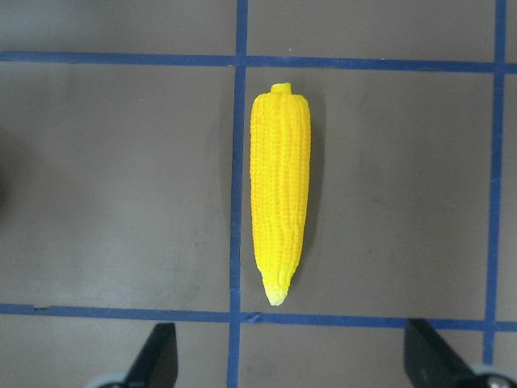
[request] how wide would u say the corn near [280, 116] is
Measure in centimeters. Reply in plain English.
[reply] The corn near [280, 116] measures 5 cm across.
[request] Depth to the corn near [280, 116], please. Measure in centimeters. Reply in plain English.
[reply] The camera sees the corn near [280, 116] at a depth of 30 cm.
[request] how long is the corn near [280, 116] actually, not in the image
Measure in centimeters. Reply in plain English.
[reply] The overall length of the corn near [280, 116] works out to 19 cm.
